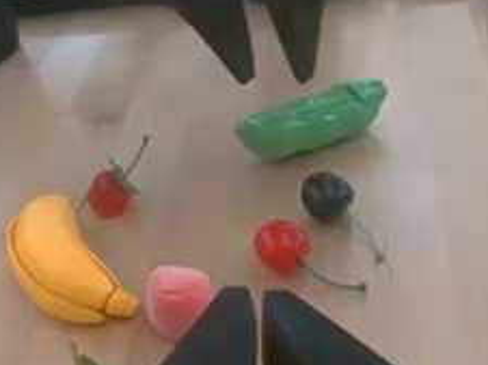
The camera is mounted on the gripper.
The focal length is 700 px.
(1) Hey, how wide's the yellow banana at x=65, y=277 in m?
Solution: 0.036 metres
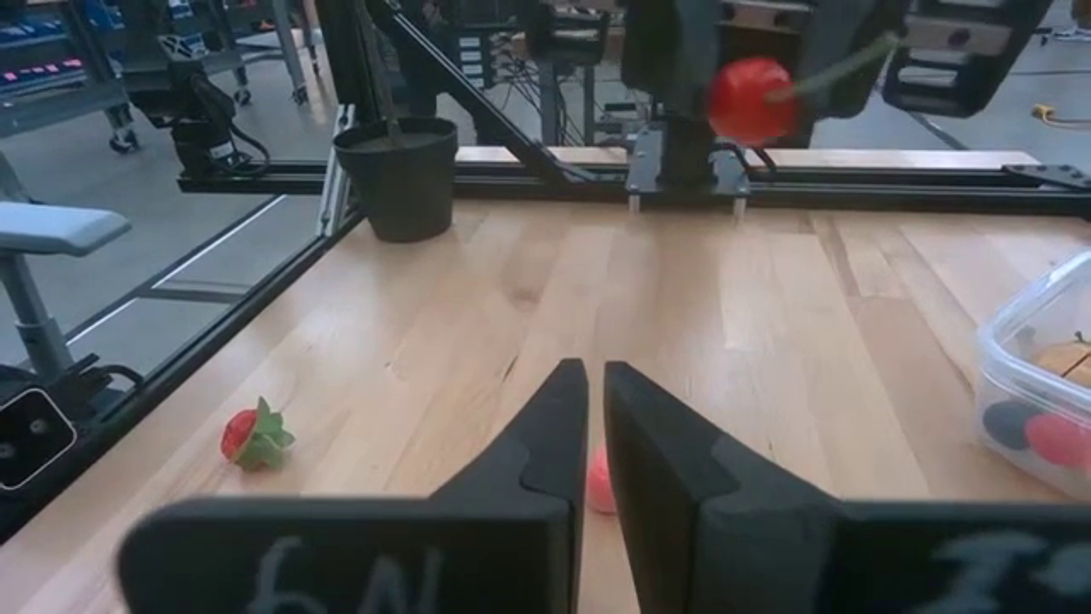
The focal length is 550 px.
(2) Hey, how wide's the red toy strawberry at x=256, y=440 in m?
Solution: 0.038 metres
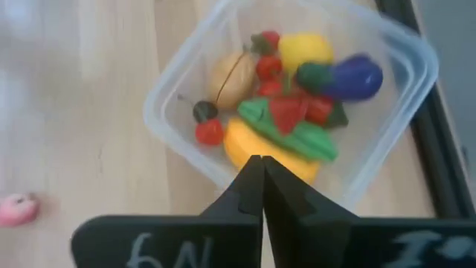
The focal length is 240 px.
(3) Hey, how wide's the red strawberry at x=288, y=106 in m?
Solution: 0.032 metres
